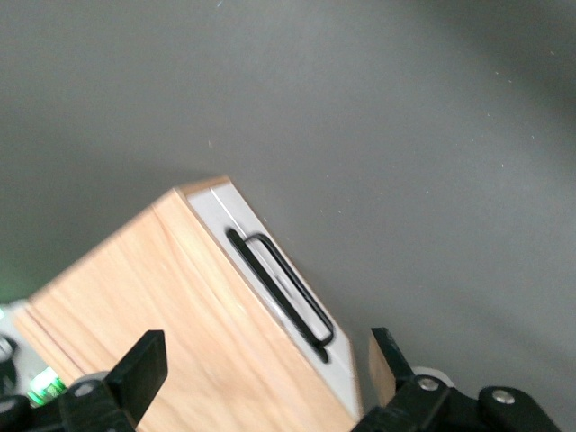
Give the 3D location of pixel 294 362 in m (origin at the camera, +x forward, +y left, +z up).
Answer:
(0.374, -0.004, -0.153)

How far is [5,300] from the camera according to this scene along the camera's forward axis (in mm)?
633

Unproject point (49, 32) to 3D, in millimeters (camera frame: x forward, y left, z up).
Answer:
(535, 372, 289)

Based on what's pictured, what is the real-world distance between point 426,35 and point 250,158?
31.3 cm

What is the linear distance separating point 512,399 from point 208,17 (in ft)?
1.89

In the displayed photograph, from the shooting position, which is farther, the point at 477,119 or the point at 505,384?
the point at 505,384

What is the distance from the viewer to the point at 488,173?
1.733ft

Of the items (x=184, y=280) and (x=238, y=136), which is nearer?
(x=184, y=280)

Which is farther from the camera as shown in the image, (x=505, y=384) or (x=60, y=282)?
(x=505, y=384)

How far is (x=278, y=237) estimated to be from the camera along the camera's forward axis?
572mm

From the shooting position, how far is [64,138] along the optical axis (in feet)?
1.86

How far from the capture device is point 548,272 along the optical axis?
0.55 meters

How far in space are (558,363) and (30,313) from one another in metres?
0.77

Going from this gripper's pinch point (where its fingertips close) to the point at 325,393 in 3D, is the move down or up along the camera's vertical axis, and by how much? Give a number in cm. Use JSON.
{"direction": "down", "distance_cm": 12.7}

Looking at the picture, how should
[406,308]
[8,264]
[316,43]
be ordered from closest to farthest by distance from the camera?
[316,43]
[406,308]
[8,264]

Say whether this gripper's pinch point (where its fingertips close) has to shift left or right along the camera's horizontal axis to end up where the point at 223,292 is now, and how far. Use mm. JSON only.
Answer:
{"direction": "left", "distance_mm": 60}

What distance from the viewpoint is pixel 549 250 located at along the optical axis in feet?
1.78

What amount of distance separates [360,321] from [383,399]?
481mm

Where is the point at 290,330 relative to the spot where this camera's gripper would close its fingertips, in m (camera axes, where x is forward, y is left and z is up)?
(0.218, -0.010, -0.059)

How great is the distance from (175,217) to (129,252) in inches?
2.56

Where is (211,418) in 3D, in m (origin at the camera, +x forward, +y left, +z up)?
(0.397, 0.090, -0.227)

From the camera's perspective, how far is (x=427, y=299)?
574 mm

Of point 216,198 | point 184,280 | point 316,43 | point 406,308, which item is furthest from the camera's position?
point 406,308

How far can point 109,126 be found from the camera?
1.829ft

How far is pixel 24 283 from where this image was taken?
24.59 inches

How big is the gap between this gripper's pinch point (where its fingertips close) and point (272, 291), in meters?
0.24

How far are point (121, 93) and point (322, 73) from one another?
317 mm
